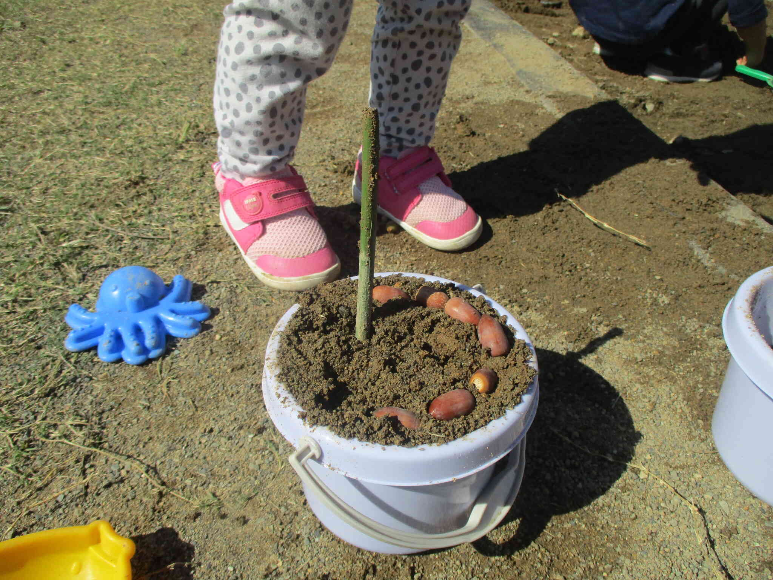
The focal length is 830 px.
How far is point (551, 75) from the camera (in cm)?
105.7
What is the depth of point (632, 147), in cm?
90.3
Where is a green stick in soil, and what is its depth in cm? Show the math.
Position in the image: (366, 224)
Edges: (364, 340), (371, 108)
Size in pixels = √((371 - 364)² + (340 - 108)²) = 232 px
Actual size ≈ 13.1 cm
Depth = focal length · actual size / size in pixels = 830 · 13.1 / 232 = 46.9 cm
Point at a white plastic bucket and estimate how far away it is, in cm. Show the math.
Position in the image: (404, 474)
Edges: (291, 458), (520, 481)
Size in pixels = √((520 - 291)² + (481 - 458)²) = 230 px
Actual size ≈ 13.0 cm
Depth = focal length · actual size / size in pixels = 830 · 13.0 / 230 = 46.9 cm
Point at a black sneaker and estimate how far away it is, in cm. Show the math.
Position in the image: (684, 67)
Edges: (645, 69), (721, 64)
Size in pixels = √((721 - 645)² + (69 - 64)²) = 76 px
Actual size ≈ 10.5 cm
Depth = focal length · actual size / size in pixels = 830 · 10.5 / 76 = 114.7 cm
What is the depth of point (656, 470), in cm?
56.5
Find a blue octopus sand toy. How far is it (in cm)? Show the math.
Position in the image: (135, 317)
Edges: (67, 335), (203, 304)
Size in pixels = √((203 - 67)² + (335 - 304)²) = 139 px
Actual size ≈ 10.6 cm
Depth = focal length · actual size / size in pixels = 830 · 10.6 / 139 = 63.3 cm
